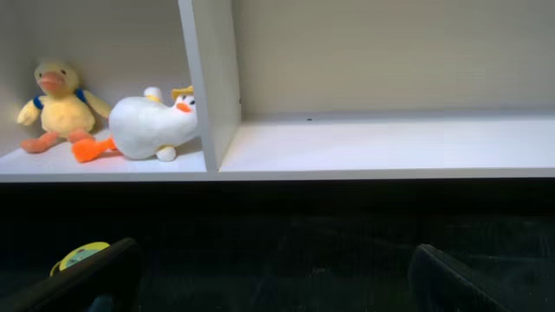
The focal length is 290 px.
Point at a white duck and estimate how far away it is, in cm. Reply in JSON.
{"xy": [153, 126], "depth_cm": 32.1}
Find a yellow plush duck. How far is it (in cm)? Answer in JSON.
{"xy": [66, 116], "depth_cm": 40.0}
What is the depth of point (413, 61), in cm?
43.0
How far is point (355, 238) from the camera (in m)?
0.327
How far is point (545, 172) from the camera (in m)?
0.295
